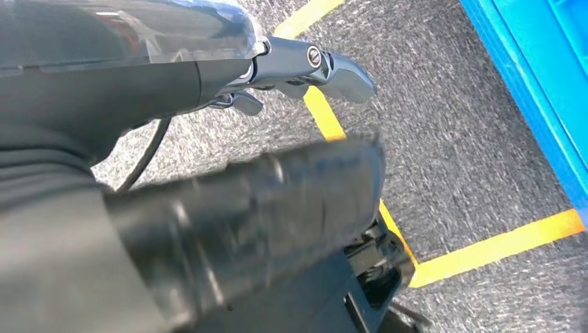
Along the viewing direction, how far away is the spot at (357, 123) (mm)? The distance between the lens and the spot at (357, 123) is 306 millimeters.
